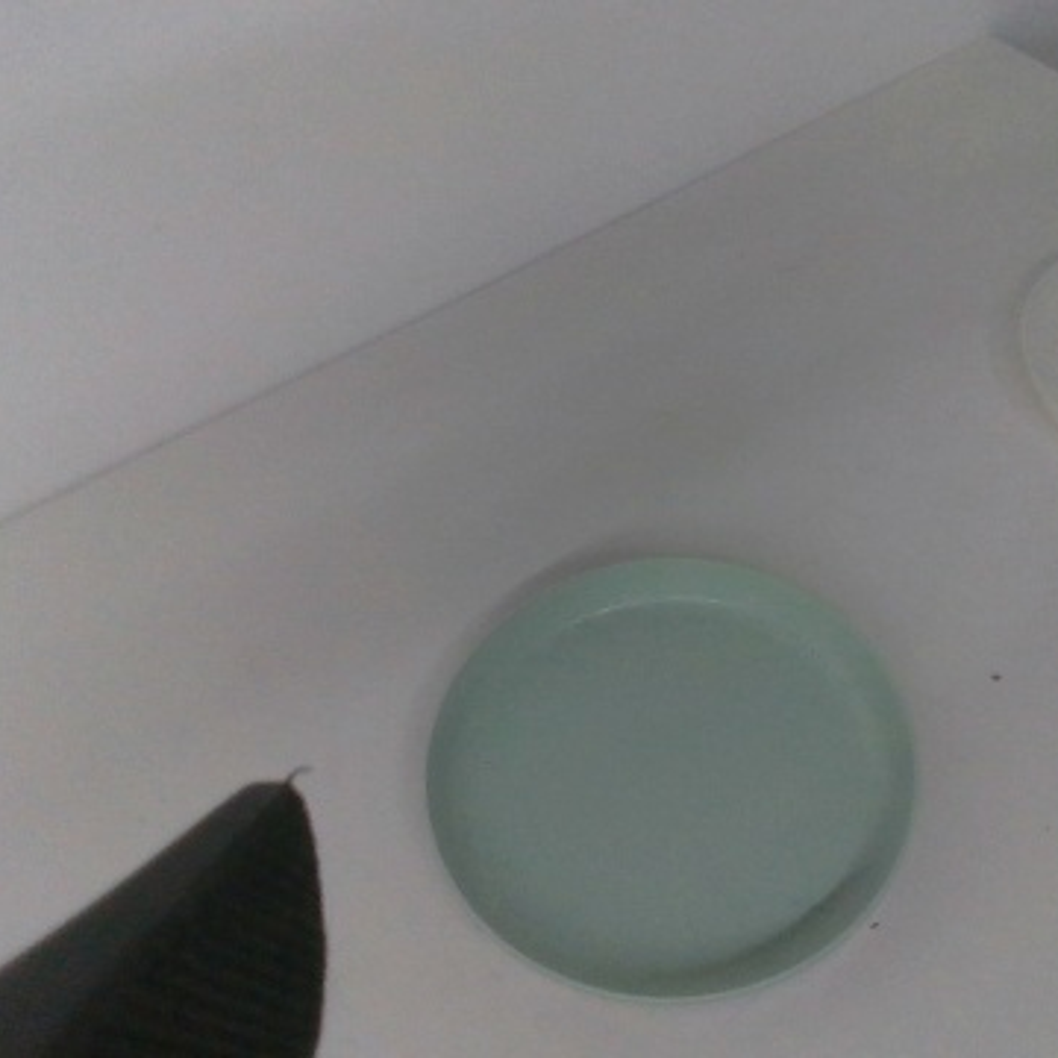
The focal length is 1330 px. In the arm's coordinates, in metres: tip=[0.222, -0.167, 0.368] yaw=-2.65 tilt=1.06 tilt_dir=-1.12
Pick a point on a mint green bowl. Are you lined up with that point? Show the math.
Mint green bowl: at (674, 747)
Going straight down, the gripper lands: below the image
Error right in the image ≈ 0.012 m
Error up in the image ≈ 0.226 m
Image right, in the arm's axes = (cos(yaw), sin(yaw)) = (cos(-2.65), sin(-2.65)) = (-0.882, -0.472)
Image up, in the arm's axes = (-sin(yaw), cos(yaw)) = (0.472, -0.882)
Move = error right × image right + error up × image up = 0.012 × (-0.882, -0.472) + 0.226 × (0.472, -0.882) = (0.096, -0.205) m
Target = tip + move = (0.222, -0.167) + (0.096, -0.205) = (0.318, -0.372) m
Length of the move = √(0.096² + (-0.205)²) = 0.226 m
Lined up (within 0.02 m)? 0.226 ≥ 0.02, so no
